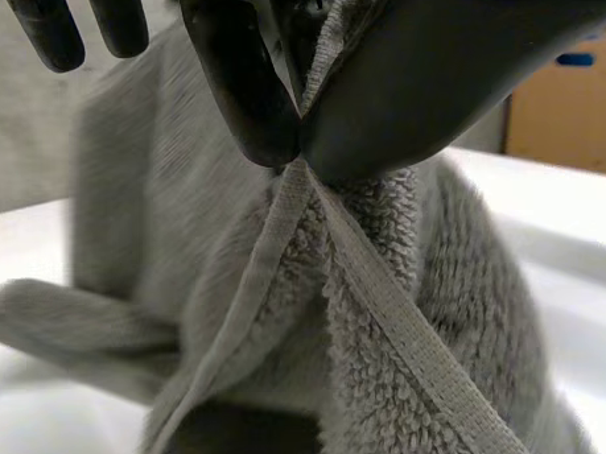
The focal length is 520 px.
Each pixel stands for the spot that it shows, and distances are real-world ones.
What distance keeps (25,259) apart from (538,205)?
0.56m

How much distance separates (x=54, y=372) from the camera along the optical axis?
1.113 ft

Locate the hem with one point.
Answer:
[299, 214]

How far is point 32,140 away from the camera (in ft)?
2.15

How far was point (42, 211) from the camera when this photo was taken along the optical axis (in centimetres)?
64.9

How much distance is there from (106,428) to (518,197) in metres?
0.53

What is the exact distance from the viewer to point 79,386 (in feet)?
1.07

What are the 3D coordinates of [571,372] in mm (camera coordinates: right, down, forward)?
(174, 95, 346)

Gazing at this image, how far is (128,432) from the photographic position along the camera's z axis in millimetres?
289

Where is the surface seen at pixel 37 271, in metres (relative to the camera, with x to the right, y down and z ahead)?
(-0.253, 0.042, 0.484)

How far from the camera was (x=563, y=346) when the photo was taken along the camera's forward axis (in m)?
0.37

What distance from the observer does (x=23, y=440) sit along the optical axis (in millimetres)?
286

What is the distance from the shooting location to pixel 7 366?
1.143ft

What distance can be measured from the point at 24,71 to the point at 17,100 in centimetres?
3.7

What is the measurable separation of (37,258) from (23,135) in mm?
218
